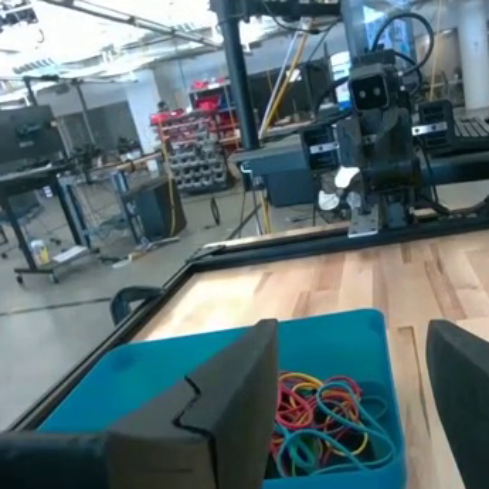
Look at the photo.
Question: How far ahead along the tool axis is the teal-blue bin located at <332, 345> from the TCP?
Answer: Roughly 10.2 in.

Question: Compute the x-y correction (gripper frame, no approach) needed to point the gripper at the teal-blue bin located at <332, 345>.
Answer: 0.2 in right / 6.1 in down.

